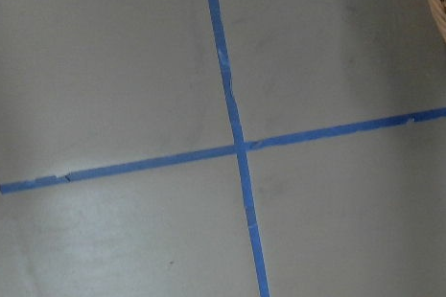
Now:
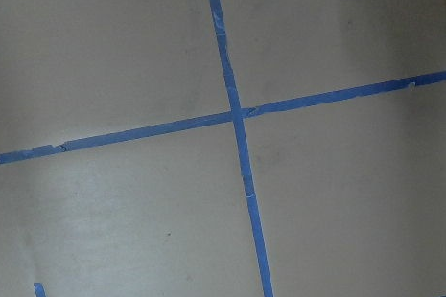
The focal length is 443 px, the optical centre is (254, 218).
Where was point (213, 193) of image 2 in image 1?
[215, 223]
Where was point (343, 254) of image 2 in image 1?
[342, 282]
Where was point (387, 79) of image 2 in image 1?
[387, 115]
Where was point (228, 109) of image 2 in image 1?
[232, 142]
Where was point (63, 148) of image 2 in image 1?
[67, 178]
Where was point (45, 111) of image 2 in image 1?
[49, 142]
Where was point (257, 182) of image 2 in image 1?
[259, 213]
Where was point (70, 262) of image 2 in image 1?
[72, 290]
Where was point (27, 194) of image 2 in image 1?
[30, 223]
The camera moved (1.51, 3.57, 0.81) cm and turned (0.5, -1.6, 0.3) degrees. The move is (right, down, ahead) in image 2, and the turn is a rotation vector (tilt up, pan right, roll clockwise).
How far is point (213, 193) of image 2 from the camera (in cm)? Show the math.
In image 1: (215, 223)
Lens distortion: small
With the camera's turn undone = (215, 223) rotated by (-0.5, 1.6, -0.3) degrees = (227, 227)
Parallax in y = 227 − 193 = 34 px
Pixels from centre = 227 − 218 = 9 px
Depth = (focal length × move down − pixels from centre × move ahead) / parallax = (443 × 3.57 − 9 × 0.81) / 34 = (1581.51 − 7.29) / 34 = 1574.22 / 34 = 46.3 cm
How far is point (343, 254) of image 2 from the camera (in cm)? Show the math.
In image 1: (342, 282)
Lens distortion: small
With the camera's turn undone = (342, 282) rotated by (-0.5, 1.6, -0.3) degrees = (355, 286)
Parallax in y = 286 − 254 = 32 px
Pixels from centre = 286 − 218 = 68 px
Depth = (focal length × move down − pixels from centre × move ahead) / parallax = (443 × 3.57 − 68 × 0.81) / 32 = (1581.51 − 55.08) / 32 = 1526.43 / 32 = 47.7 cm
